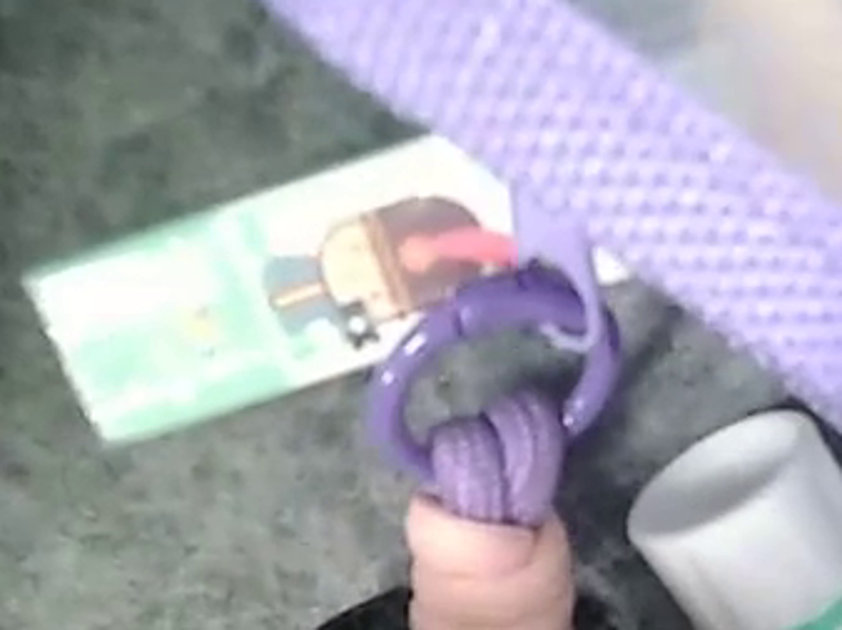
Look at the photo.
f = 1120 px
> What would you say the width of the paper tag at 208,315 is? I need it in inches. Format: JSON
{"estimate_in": 0.6}
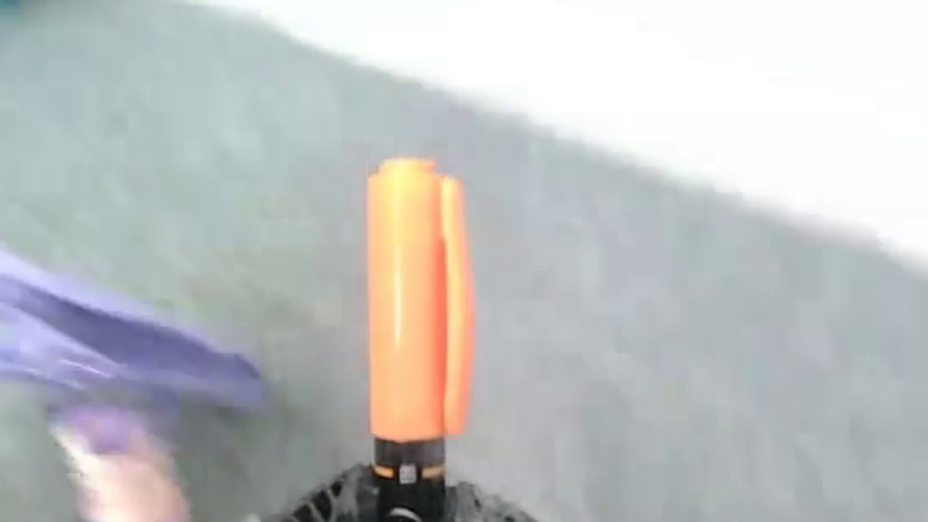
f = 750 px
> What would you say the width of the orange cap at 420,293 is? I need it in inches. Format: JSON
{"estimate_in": 0.6}
